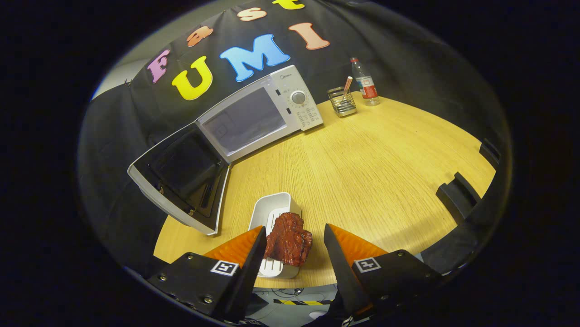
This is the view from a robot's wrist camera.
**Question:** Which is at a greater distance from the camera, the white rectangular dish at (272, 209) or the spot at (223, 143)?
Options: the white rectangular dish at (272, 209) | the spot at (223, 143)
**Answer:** the spot at (223, 143)

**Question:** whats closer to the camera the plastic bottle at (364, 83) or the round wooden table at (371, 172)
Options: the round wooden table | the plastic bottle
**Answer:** the round wooden table

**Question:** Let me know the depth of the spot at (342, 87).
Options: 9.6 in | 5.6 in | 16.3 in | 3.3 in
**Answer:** 16.3 in

